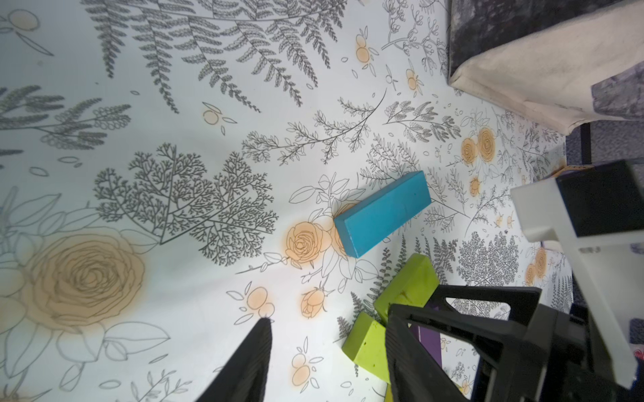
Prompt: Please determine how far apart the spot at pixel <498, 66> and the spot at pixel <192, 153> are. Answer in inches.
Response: 10.7 inches

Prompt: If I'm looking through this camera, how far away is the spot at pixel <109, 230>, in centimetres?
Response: 10.4 centimetres

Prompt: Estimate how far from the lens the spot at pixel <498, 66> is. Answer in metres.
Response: 0.216 metres

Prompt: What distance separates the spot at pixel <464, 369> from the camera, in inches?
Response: 9.6 inches

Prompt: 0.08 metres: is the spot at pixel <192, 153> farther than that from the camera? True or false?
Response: true

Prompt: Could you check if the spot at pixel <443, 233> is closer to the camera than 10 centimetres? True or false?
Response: false

